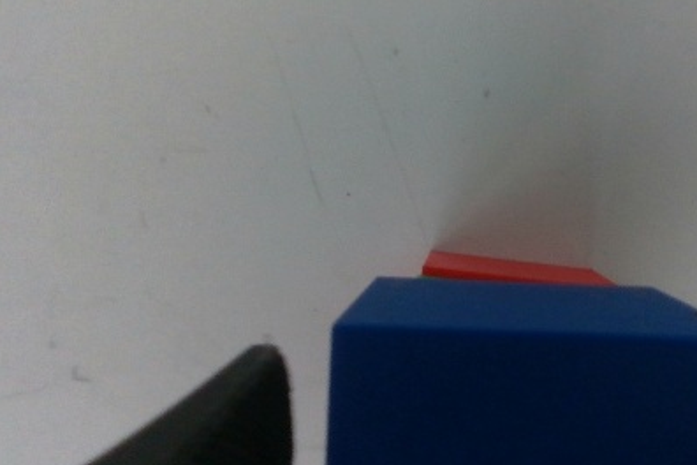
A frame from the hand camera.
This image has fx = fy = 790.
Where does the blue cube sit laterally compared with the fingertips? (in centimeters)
0.5 to the right
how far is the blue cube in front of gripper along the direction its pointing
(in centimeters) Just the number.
1.7
